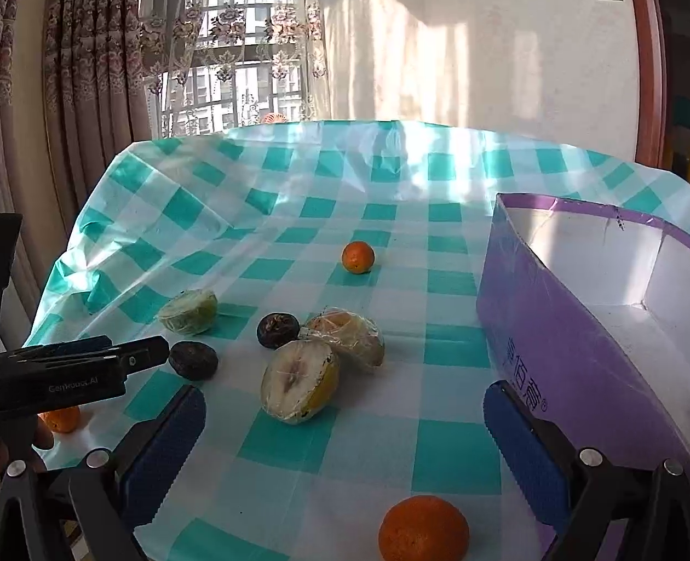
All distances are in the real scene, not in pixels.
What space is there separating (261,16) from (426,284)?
1361 millimetres

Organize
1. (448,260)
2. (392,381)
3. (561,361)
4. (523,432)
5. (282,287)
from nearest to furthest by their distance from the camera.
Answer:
(523,432) → (561,361) → (392,381) → (282,287) → (448,260)

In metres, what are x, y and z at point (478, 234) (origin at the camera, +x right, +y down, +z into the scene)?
(0.206, -0.072, 0.490)

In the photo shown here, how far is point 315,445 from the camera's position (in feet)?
0.653

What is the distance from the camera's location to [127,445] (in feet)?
0.217

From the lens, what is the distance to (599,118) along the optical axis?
0.586 meters

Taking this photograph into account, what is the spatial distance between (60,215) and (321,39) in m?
1.181

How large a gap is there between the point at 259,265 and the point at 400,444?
305 millimetres

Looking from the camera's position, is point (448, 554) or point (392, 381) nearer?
point (448, 554)

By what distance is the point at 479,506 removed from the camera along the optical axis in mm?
151

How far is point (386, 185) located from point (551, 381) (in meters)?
0.535

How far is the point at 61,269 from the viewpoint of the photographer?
374 millimetres

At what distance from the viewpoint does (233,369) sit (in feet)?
0.866

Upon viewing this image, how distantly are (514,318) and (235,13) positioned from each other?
1.446 meters

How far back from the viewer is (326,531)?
0.146 m

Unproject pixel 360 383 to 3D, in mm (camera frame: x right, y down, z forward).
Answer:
(11, 77, 247)

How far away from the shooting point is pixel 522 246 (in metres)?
0.179

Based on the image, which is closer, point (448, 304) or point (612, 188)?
point (448, 304)

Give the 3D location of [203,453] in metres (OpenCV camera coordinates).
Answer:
(-0.095, 0.115, 0.191)

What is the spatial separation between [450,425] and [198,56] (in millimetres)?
1430

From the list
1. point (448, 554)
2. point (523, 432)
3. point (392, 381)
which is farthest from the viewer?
point (392, 381)

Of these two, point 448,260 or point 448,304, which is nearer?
point 448,304

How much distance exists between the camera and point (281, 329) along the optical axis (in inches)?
11.04
